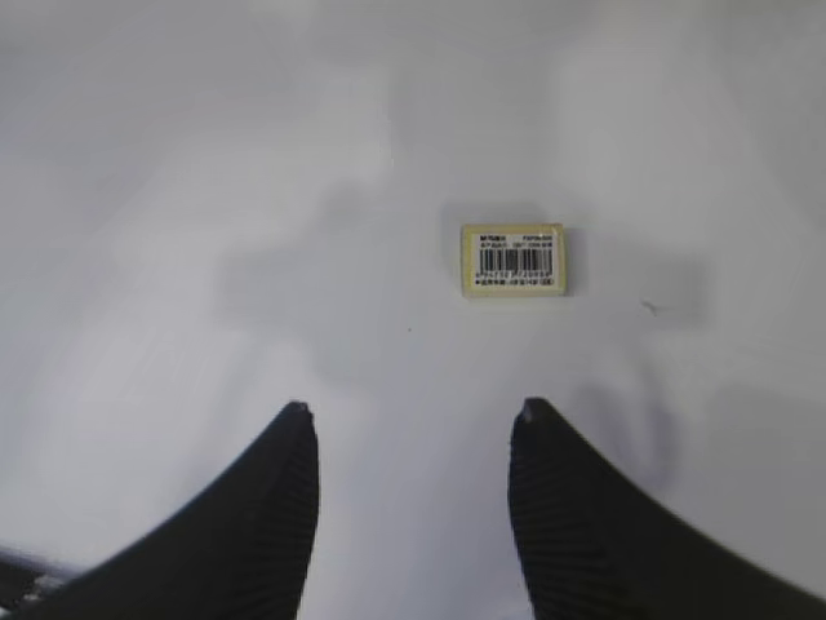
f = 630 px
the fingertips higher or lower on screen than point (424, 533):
Higher
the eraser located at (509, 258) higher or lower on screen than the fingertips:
Higher
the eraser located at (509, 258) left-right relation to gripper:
Right
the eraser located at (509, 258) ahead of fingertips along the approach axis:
3.4 inches
